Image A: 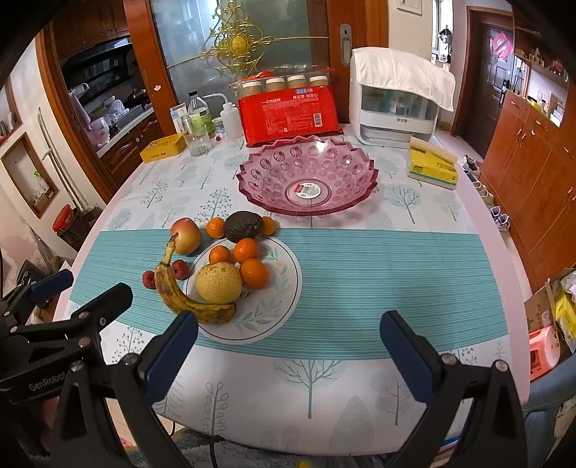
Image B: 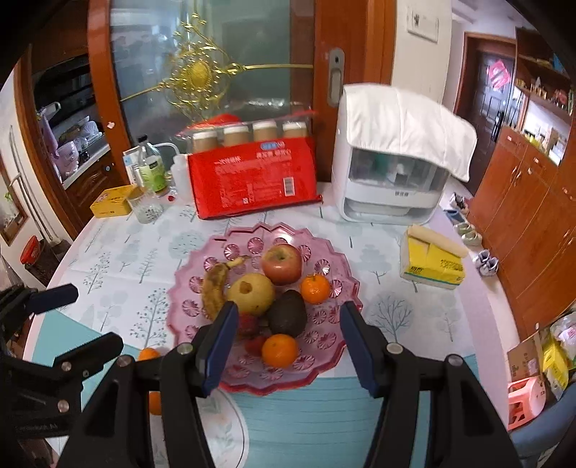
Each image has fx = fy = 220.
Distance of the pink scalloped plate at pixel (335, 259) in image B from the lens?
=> 13.4 in
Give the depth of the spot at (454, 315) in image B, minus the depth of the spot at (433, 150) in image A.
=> -3.9 in
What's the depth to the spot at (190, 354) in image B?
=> 2.8 in
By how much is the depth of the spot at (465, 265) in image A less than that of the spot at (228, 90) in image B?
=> 5.3 in
